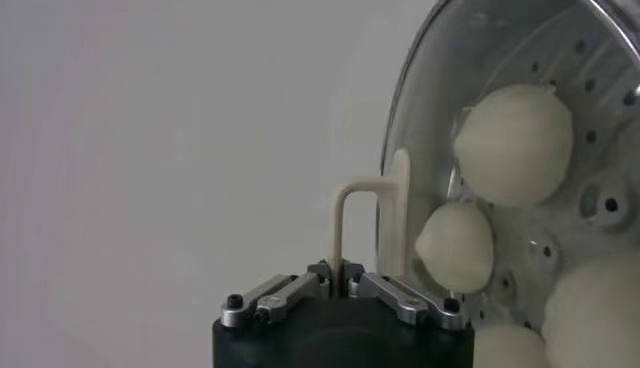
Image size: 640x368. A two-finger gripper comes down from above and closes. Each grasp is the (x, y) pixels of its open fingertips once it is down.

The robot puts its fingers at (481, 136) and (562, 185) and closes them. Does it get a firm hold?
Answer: Yes

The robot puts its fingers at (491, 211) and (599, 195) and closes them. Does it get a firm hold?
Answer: No

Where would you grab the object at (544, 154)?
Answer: [[490, 206], [520, 76]]

